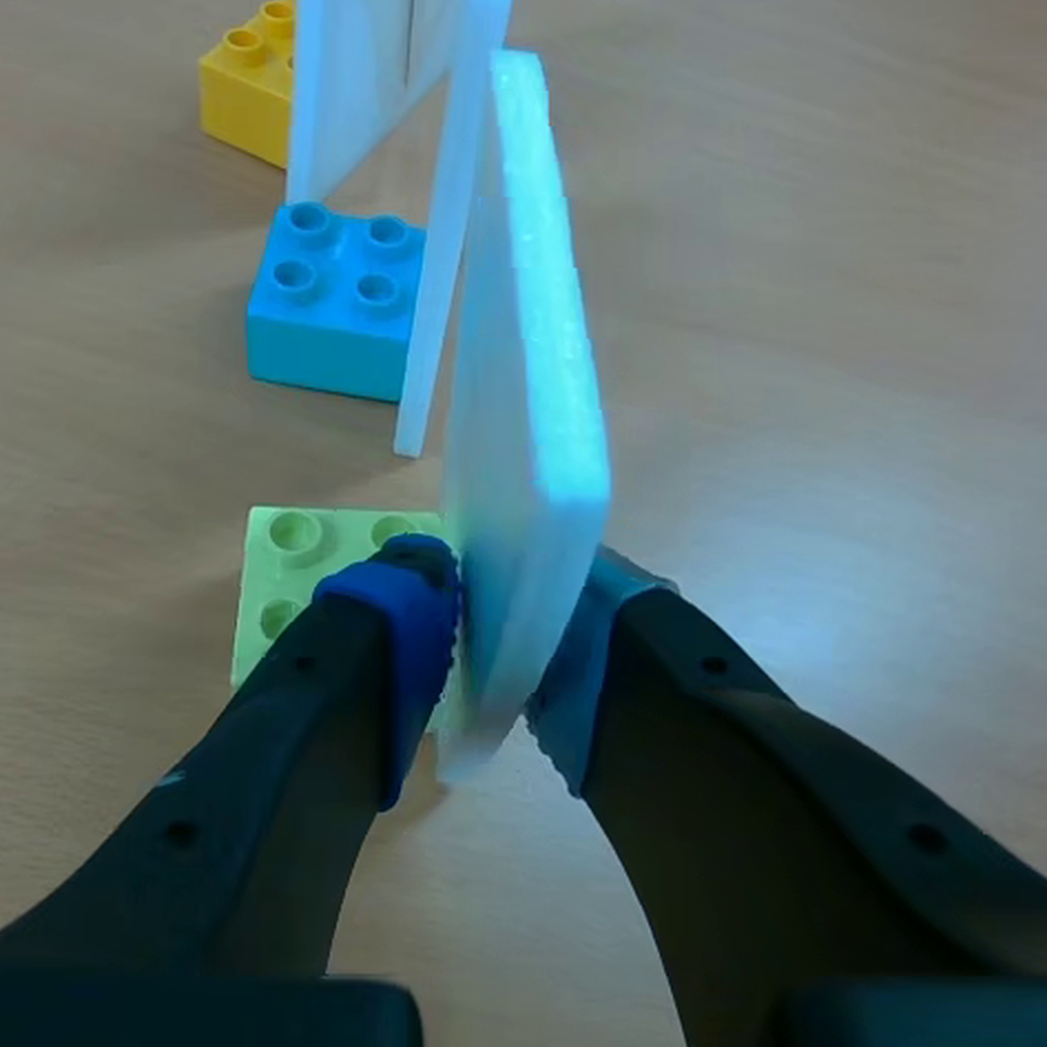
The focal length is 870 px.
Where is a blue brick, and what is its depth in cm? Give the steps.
Pixel: (335, 284)
Endpoints: (318, 387), (347, 217)
Size in pixels = sqrt((347 - 318)**2 + (387 - 217)**2) = 172 px
Real size ~ 3.5 cm
Depth = focal length * real size / size in pixels = 870 * 3.5 / 172 = 17.7 cm
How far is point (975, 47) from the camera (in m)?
0.28
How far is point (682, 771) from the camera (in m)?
0.11
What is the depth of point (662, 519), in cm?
17.1
